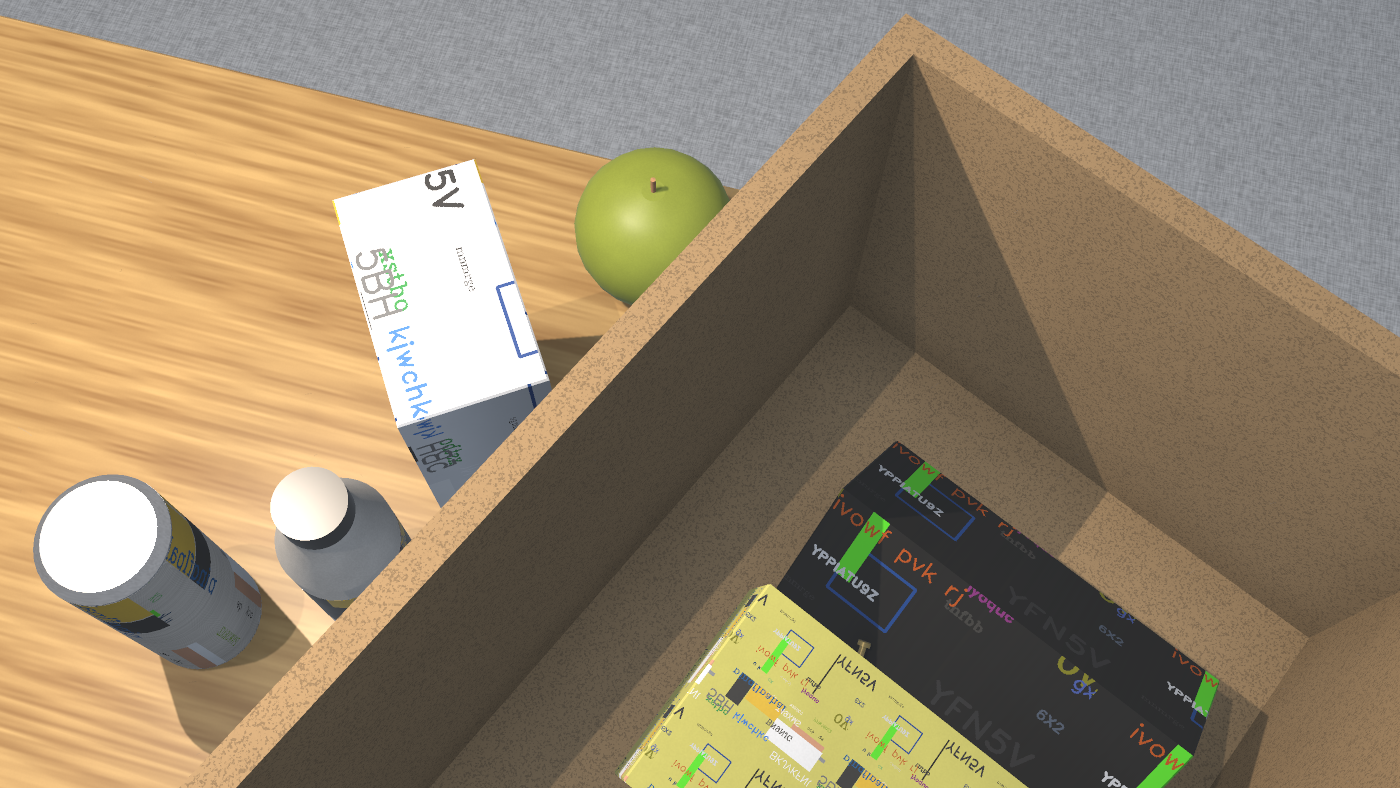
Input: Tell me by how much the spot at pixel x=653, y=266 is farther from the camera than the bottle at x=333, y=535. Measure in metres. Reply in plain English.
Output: Close to 0.128 meters.
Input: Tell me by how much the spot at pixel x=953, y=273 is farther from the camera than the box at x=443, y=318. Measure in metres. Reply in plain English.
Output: Close to 0.100 meters.
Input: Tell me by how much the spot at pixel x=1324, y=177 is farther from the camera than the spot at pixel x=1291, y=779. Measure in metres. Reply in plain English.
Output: Close to 1.048 meters.
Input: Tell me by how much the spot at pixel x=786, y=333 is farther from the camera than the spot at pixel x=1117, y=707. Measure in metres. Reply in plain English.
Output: Close to 0.088 meters.
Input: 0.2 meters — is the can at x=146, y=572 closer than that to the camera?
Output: no
